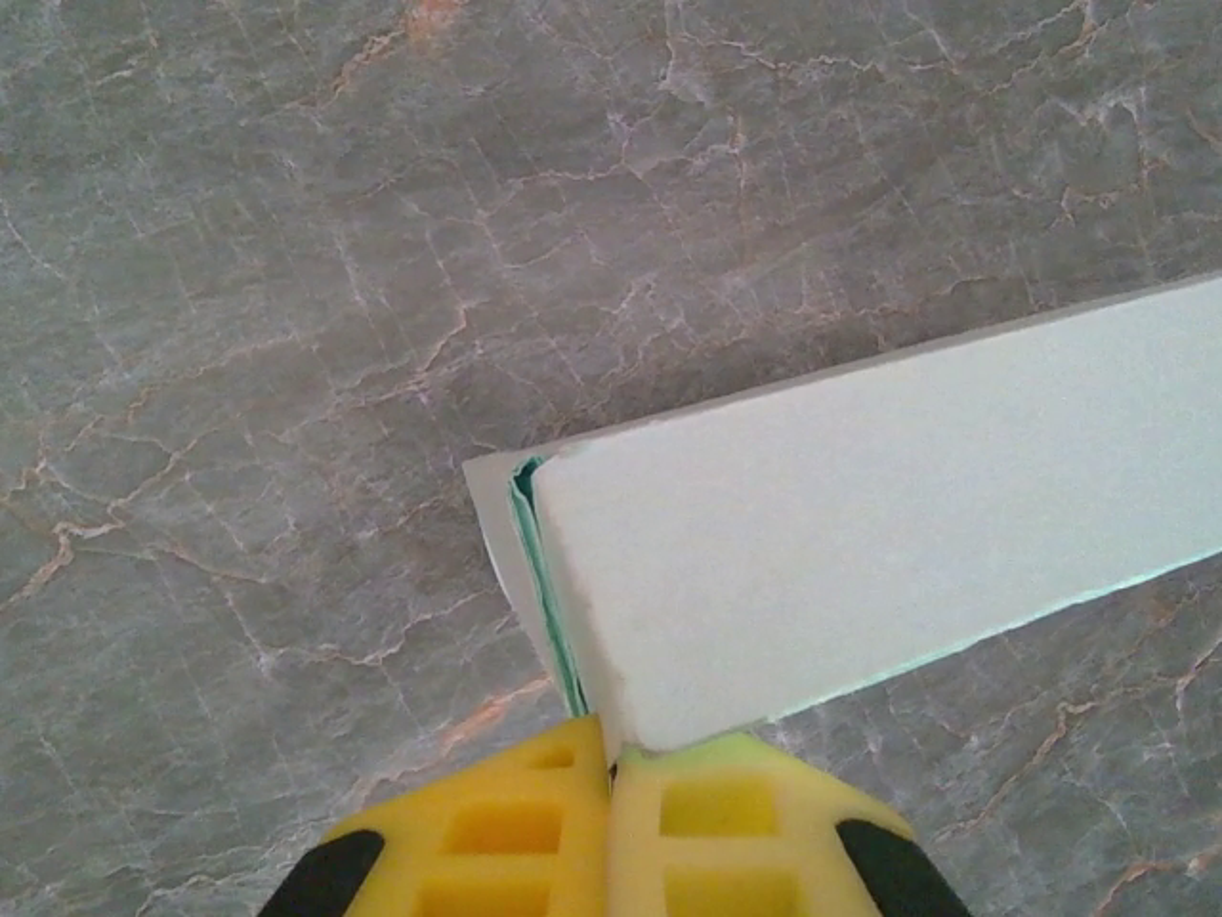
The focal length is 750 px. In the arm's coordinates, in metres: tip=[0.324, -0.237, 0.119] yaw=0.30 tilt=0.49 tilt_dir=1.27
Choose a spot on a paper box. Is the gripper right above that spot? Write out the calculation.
Paper box: at (898, 516)
Spot straight below the gripper: (500, 574)
Offset right in the image ≈ 0.039 m
Offset up in the image ≈ 0.026 m
Image right, in the arm's axes = (cos(yaw), sin(yaw)) = (cos(0.30), sin(0.30)) = (0.955, 0.296)
Image up, in the arm's axes = (-sin(yaw), cos(yaw)) = (-0.296, 0.955)
Move = offset right × image right + offset up × image up = 0.039 × (0.955, 0.296) + 0.026 × (-0.296, 0.955) = (0.030, 0.036) m
Goal = tip + move = (0.324, -0.237) + (0.030, 0.036) = (0.354, -0.201) m
Length of the move = √(0.030² + 0.036²) = 0.047 m
Lined up (within 0.02 m)? 0.047 ≥ 0.02, so no
